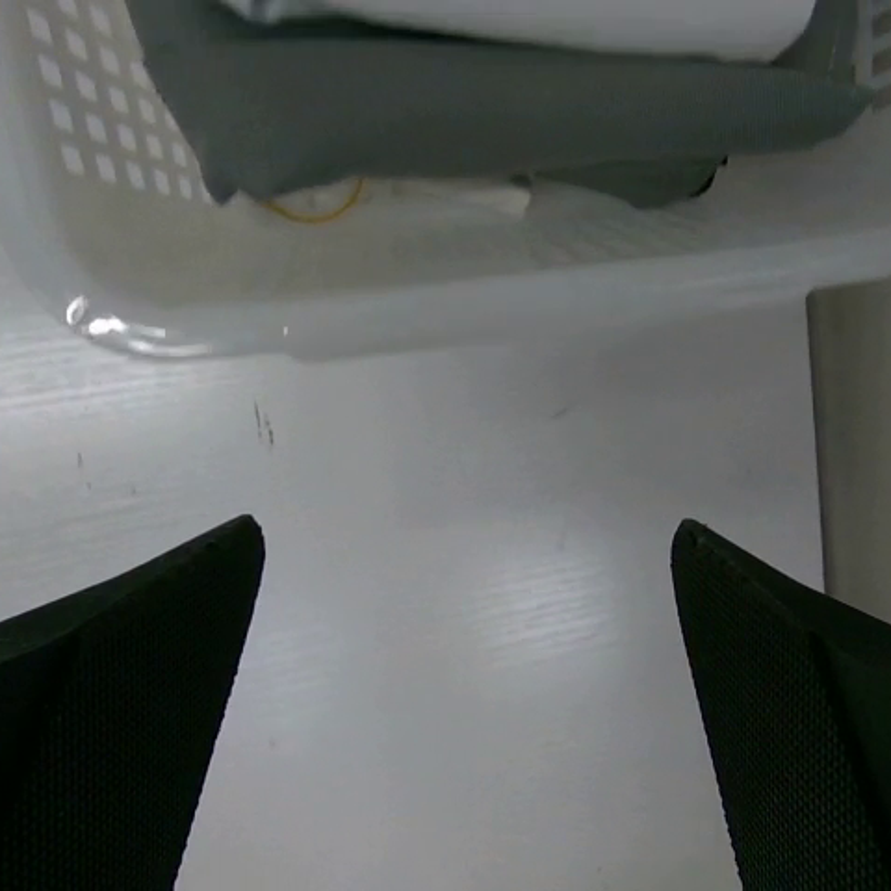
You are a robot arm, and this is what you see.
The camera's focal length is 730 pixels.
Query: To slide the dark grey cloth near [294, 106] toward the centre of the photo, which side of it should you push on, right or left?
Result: Left
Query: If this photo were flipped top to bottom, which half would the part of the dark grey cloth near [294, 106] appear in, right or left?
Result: Left
